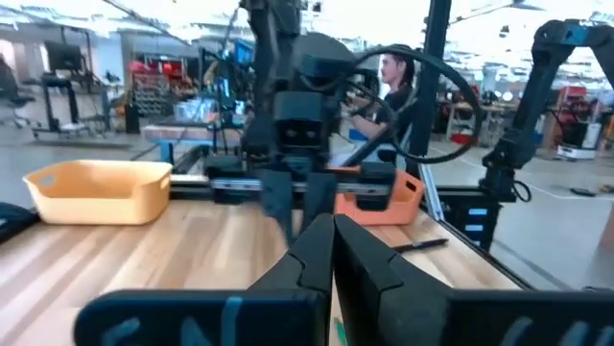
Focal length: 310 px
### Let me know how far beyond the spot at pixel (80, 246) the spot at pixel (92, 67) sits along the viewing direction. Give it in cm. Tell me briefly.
Something like 380.1 centimeters.

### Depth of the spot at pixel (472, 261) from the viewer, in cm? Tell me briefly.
48.2 centimeters, roughly.

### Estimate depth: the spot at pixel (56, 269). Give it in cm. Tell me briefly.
39.7 centimeters, roughly.

